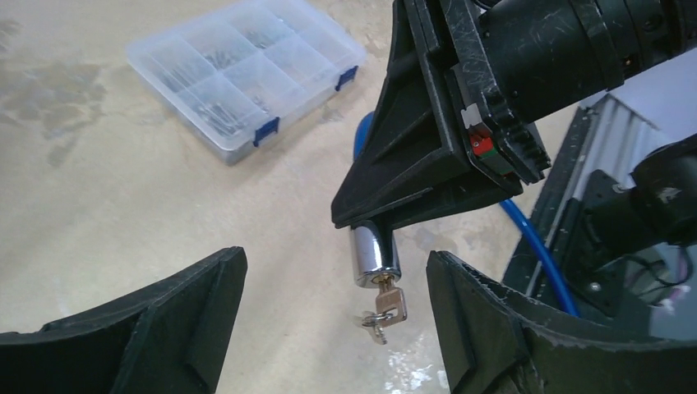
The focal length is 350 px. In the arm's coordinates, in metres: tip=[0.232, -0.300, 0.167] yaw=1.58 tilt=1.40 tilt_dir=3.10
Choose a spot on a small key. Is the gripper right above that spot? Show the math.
Small key: at (390, 305)
Going straight down, the gripper lands at: (290, 331)
Offset right in the image ≈ 0.033 m
Offset up in the image ≈ -0.012 m, after correcting for the viewing angle (in raw pixels, the point is above the landing spot)
Image right, in the arm's axes = (cos(yaw), sin(yaw)) = (cos(1.58), sin(1.58)) = (-0.009, 1.000)
Image up, in the arm's axes = (-sin(yaw), cos(yaw)) = (-1.000, -0.009)
Move = offset right * image right + offset up * image up = 0.033 * (-0.009, 1.000) + (-0.012) * (-1.000, -0.009) = (0.012, 0.033) m
New position = tip + move = (0.232, -0.300) + (0.012, 0.033) = (0.244, -0.267) m
Length of the move = sqrt(0.012^2 + 0.033^2) = 0.035 m
Lined up (within 0.02 m)? 0.035 >= 0.02, so no
